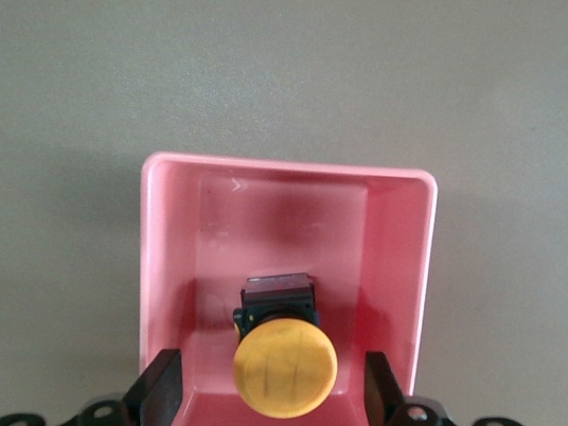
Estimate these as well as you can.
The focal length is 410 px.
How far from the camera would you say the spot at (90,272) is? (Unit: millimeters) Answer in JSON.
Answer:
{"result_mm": 221}
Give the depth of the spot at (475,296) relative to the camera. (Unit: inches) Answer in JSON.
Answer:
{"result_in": 9.2}
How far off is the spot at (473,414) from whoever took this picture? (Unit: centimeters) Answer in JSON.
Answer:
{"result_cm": 24.4}
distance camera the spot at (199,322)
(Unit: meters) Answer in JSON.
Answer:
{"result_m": 0.226}
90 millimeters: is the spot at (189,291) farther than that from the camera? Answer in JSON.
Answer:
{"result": true}
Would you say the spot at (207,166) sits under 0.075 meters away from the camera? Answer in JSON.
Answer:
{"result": false}
